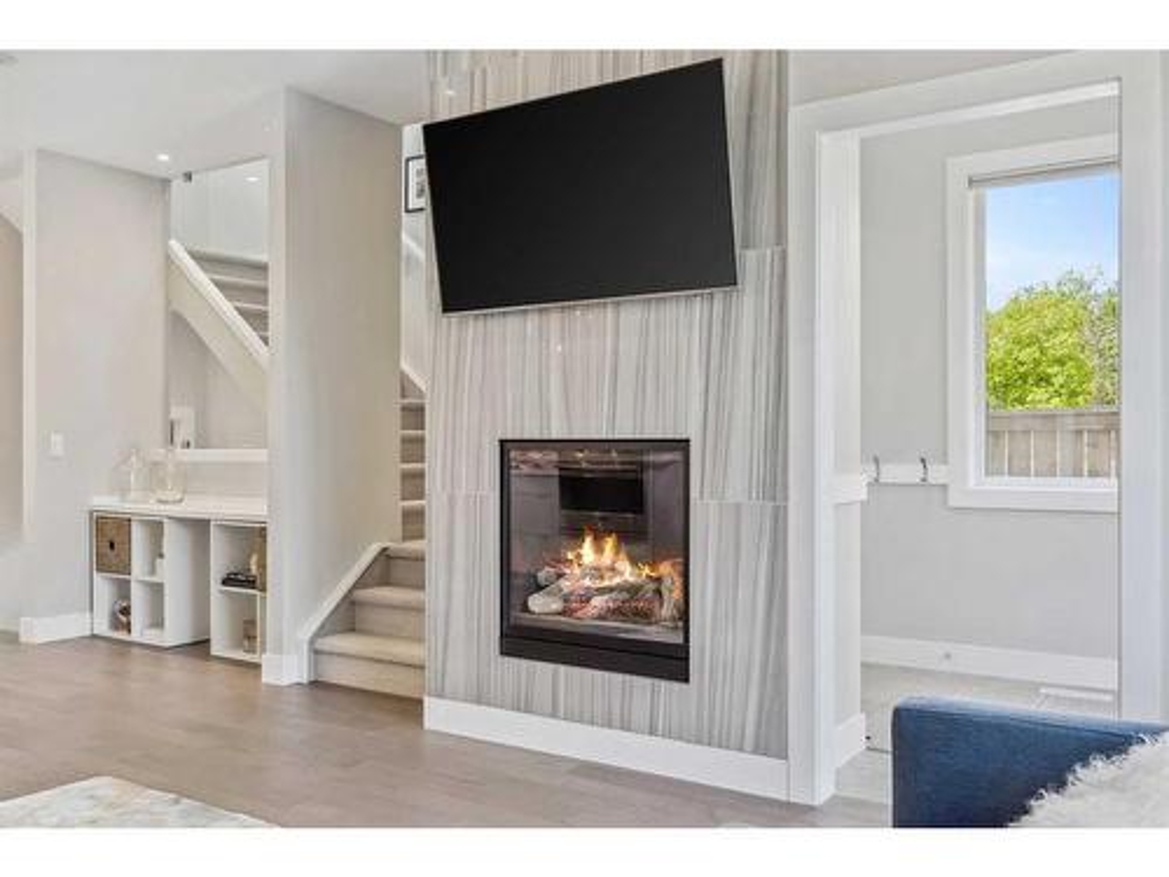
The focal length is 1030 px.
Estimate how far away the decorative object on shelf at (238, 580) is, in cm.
490.0
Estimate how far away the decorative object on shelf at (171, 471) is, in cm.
568.0
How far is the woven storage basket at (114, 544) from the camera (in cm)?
546.9
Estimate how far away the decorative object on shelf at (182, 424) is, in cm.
661.7
